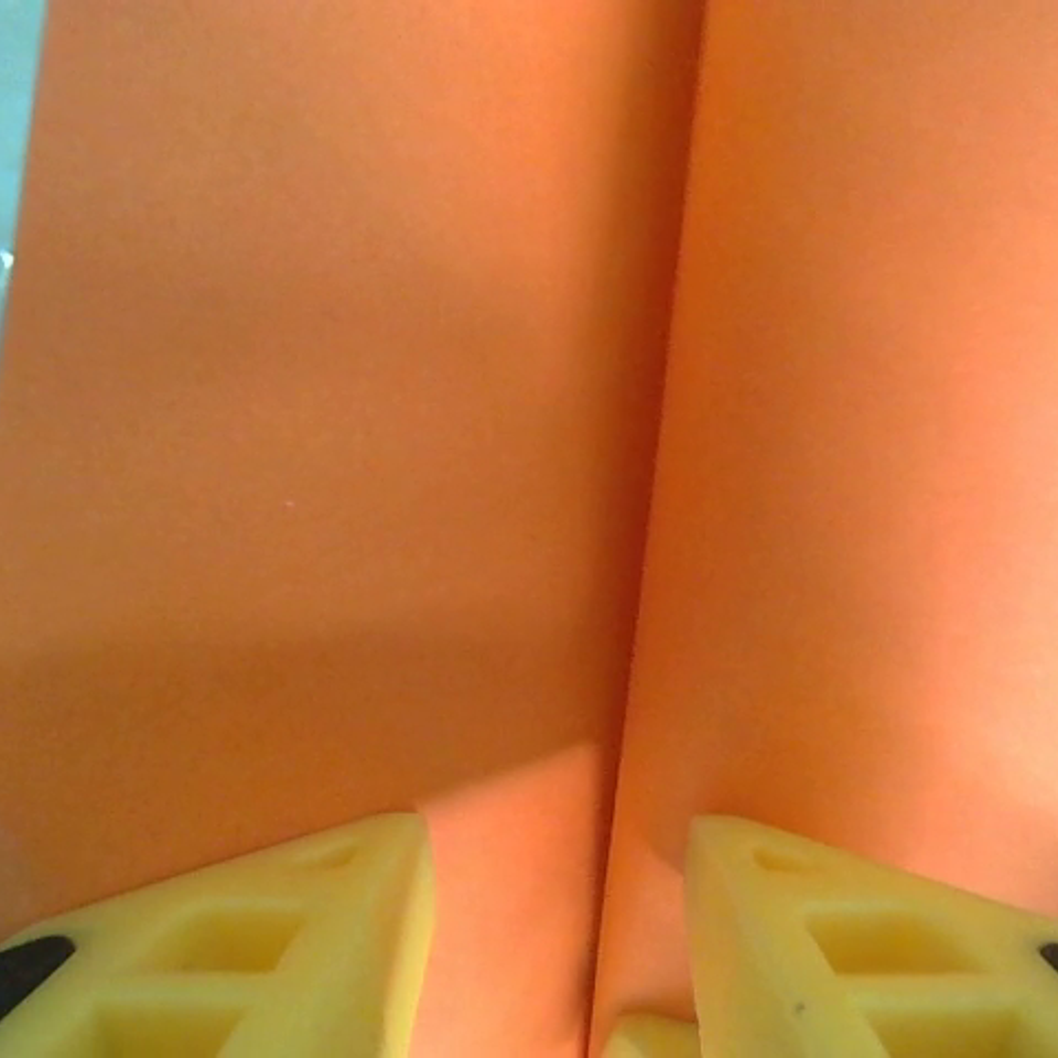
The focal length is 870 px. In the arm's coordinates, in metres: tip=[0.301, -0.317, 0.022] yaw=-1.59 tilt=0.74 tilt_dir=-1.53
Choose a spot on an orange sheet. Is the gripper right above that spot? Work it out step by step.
Orange sheet: at (322, 457)
Where the gripper would land: (514, 821)
Error right in the picture ≈ -0.018 m
Error up in the picture ≈ 0.047 m
Picture right, in the arm's axes = (cos(yaw), sin(yaw)) = (cos(-1.59), sin(-1.59)) = (-0.019, -1.000)
Picture up, in the arm's axes = (-sin(yaw), cos(yaw)) = (1.000, -0.019)
Move = error right · picture right + error up · picture up = -0.018 · (-0.019, -1.000) + 0.047 · (1.000, -0.019) = (0.047, 0.017) m
New position = tip + move = (0.301, -0.317) + (0.047, 0.017) = (0.348, -0.300) m
Length of the move = √(0.047² + 0.017²) = 0.050 m
Lined up (within 0.02 m)? 0.050 ≥ 0.02, so no
